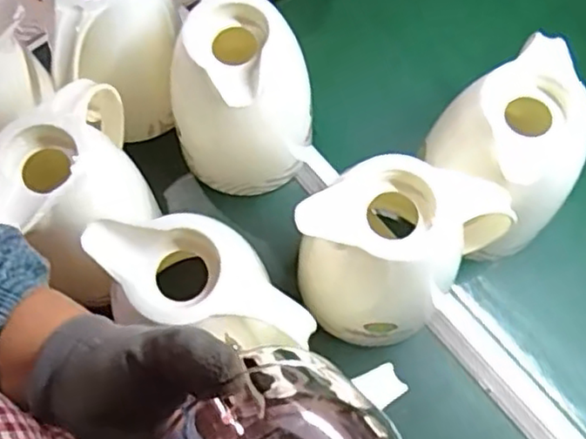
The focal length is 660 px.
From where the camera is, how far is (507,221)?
1.938 ft

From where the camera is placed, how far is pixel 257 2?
1.952 ft

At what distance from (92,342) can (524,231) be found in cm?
46.7

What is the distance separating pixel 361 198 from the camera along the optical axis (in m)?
0.53

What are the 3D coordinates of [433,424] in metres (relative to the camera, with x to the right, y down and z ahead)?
(0.133, 0.195, 0.639)

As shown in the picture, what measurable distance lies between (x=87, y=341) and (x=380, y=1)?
660 mm

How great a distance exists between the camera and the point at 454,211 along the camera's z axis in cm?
52.1

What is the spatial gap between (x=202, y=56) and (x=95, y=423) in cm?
34.7

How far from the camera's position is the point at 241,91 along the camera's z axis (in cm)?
55.4

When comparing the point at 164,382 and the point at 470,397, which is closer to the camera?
the point at 164,382

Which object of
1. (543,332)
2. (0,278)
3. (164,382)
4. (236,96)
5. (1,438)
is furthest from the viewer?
(543,332)

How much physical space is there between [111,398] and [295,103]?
39.7 cm

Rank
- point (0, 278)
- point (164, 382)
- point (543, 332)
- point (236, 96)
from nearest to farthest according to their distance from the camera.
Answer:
point (164, 382)
point (0, 278)
point (236, 96)
point (543, 332)

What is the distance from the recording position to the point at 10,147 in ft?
1.78

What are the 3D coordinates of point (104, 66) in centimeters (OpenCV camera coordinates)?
(-18.5, -15.0, 63.7)

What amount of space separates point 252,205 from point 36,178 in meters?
0.25

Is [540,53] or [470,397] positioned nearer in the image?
[540,53]

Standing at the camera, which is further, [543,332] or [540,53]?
[543,332]

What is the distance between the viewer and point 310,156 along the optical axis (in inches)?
29.27

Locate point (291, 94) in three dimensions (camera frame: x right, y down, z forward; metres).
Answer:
(-0.002, -0.123, 0.651)

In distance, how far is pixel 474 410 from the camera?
64.6cm

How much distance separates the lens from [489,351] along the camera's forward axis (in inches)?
26.34

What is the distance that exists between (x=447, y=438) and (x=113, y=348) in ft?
1.31
